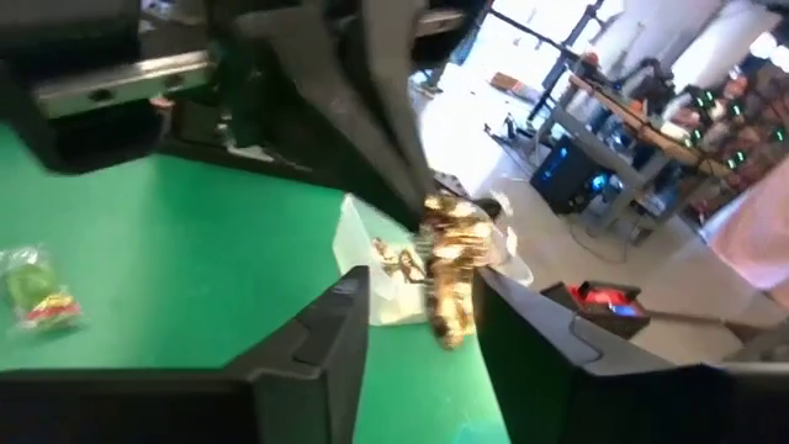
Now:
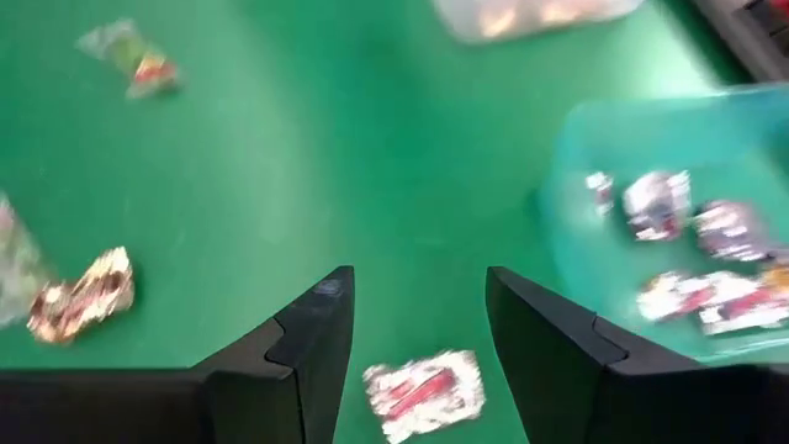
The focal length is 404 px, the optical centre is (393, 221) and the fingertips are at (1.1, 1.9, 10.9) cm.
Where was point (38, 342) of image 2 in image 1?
out of view
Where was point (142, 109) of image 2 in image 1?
[24, 345]
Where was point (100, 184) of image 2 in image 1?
out of view
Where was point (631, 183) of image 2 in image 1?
out of view
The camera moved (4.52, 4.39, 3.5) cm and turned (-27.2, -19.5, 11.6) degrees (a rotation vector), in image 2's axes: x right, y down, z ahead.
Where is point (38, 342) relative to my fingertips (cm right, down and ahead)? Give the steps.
Same point in image 1: out of view, so can't triangulate
Depth by eye ~ 19.5 cm
Right of the camera ~ -17.3 cm
Down from the camera ~ 5.9 cm
From the fingertips = (right, down, depth) - fingertips = (-17.3, 5.9, 19.5) - (1.1, 1.9, 10.9) = (-18.4, 4.0, 8.6) cm
Would closing now pinch that exact spot? no
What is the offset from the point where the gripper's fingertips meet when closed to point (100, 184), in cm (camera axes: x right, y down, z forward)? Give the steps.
Same point in image 1: out of view, so can't triangulate
Depth by eye ~ 23.4 cm
Right of the camera ~ -17.2 cm
Down from the camera ~ -2.2 cm
From the fingertips = (right, down, depth) - fingertips = (-17.2, -2.2, 23.4) - (1.1, 1.9, 10.9) = (-18.3, -4.1, 12.5) cm
Would closing now pinch that exact spot? no
